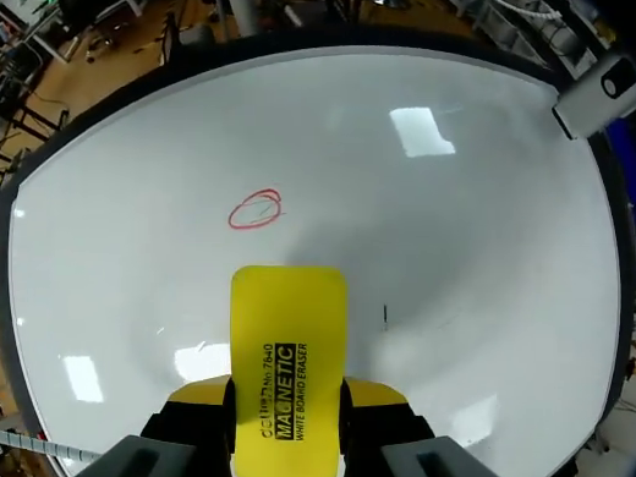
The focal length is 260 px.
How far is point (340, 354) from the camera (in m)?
0.093
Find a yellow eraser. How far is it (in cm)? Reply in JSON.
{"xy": [288, 311], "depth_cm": 9.7}
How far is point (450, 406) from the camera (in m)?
0.151
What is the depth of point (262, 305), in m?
0.097
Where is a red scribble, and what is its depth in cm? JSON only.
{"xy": [269, 196], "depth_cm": 17.2}
